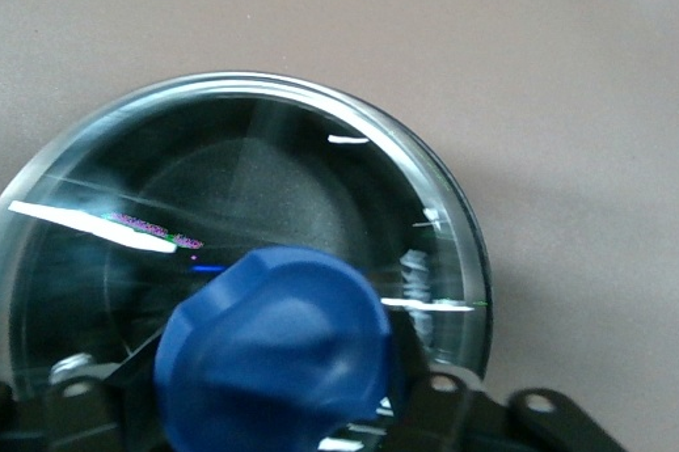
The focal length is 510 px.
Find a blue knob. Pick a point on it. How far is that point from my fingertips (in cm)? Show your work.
Where the fingertips would meet: at (292, 353), depth ≈ 16.4 cm
Blue knob: at (275, 346), depth ≈ 12.6 cm
Forward = object depth - fingertip depth = 12.6 - 16.4 = -3.8 cm
Right of the fingertips ≈ -0.2 cm
Down from the fingertips ≈ -1.6 cm
Distance = √(forward² + right² + down²) = √((-3.8)² + (-0.2)² + (-1.6)²) = 4.1 cm
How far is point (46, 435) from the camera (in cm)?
9.7
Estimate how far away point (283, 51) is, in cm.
27.0
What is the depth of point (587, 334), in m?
0.292
